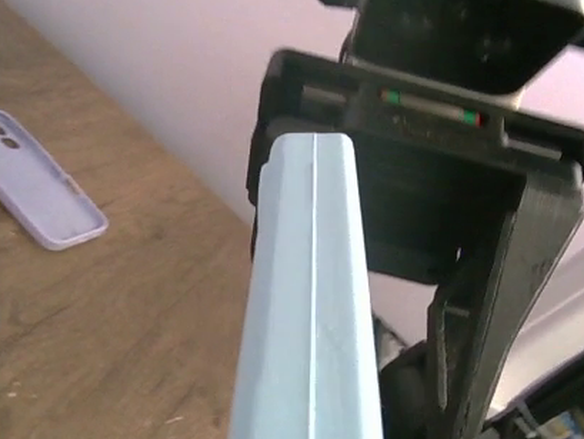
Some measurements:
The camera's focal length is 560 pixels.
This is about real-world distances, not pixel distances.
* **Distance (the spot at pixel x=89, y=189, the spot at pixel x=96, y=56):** 288 mm
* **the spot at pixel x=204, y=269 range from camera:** 592 mm
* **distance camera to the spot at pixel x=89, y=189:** 558 mm
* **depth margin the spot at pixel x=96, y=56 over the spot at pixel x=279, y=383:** 699 mm
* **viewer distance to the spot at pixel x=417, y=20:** 131 mm
